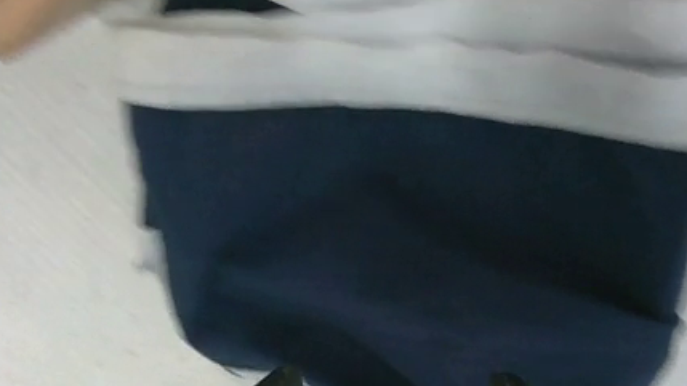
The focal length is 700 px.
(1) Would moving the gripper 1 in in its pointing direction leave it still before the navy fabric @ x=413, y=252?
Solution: Yep.
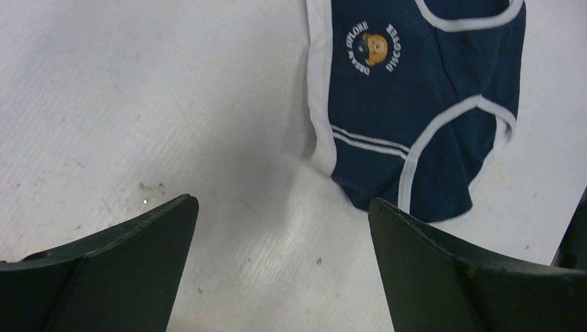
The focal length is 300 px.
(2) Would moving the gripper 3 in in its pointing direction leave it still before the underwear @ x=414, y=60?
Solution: Yep.
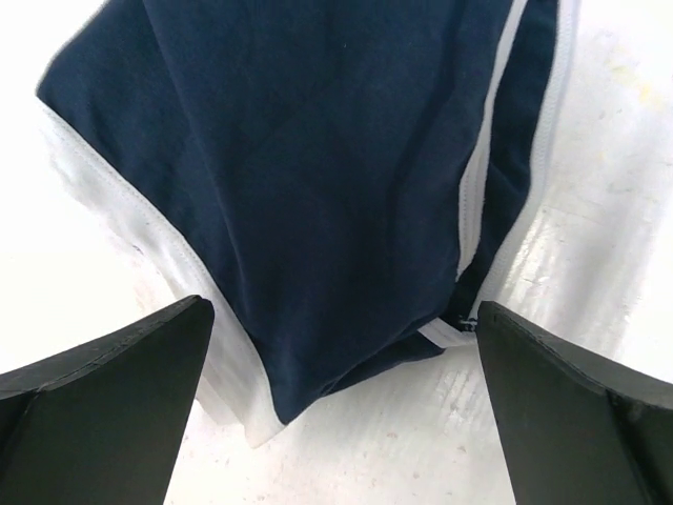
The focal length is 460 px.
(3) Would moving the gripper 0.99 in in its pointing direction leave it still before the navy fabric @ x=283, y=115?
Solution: Yep.
